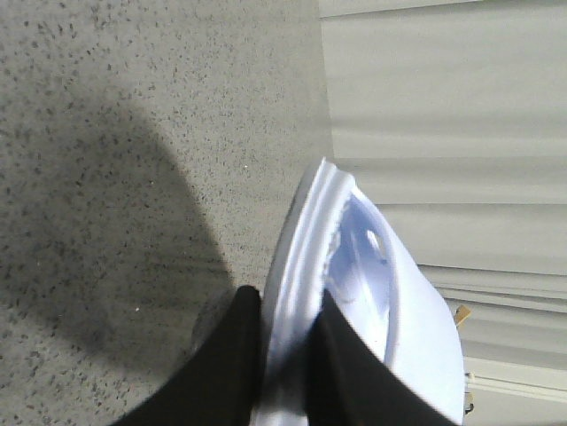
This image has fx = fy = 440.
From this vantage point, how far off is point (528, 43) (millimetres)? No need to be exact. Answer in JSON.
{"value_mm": 538}

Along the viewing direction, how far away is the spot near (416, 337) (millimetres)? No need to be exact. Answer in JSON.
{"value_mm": 140}

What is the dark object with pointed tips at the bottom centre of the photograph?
Gripper fingers

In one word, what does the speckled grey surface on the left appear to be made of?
Stone

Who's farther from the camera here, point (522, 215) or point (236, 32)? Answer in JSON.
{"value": "point (522, 215)"}

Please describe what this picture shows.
The picture shows dark gripper fingers at a glossy, curved white object with a bluish interior, above a speckled grey surface beside pale, ridged panels.

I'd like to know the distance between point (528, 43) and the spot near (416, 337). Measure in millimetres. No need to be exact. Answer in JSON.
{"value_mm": 526}

